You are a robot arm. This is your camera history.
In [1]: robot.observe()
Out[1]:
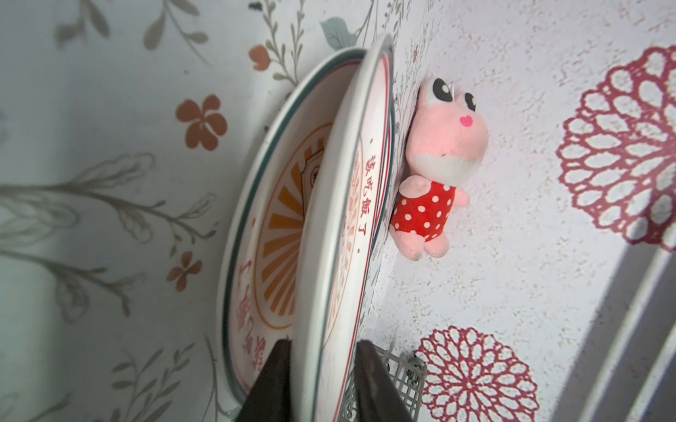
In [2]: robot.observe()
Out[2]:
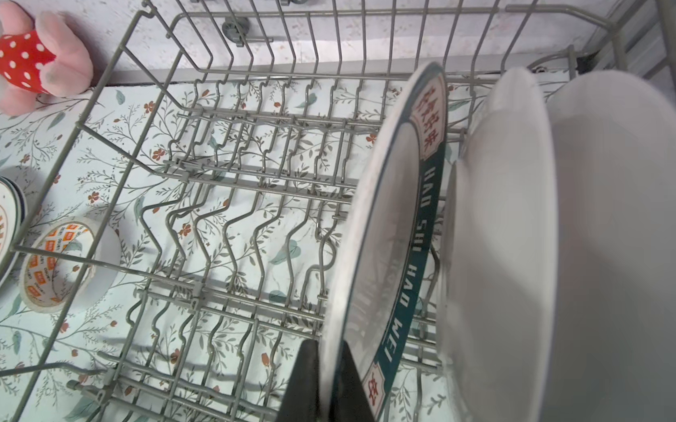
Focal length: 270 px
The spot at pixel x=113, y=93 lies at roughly 36.2 cm from the camera.
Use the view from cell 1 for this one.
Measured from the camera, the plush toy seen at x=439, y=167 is 31.9 cm away.
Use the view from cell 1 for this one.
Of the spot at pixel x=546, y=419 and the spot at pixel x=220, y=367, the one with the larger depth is the spot at pixel x=546, y=419.
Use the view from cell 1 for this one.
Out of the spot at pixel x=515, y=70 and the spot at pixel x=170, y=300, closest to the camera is the spot at pixel x=170, y=300.
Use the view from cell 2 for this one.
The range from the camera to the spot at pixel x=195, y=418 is 22.5 cm.
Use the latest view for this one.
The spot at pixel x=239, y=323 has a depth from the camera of 24.4 cm.
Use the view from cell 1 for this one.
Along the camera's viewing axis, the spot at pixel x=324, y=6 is 11.8 cm out.
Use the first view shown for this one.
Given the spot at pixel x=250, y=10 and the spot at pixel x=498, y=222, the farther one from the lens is the spot at pixel x=498, y=222.
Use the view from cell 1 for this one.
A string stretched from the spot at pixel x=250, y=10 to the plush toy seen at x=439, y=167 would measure 27.6 cm.
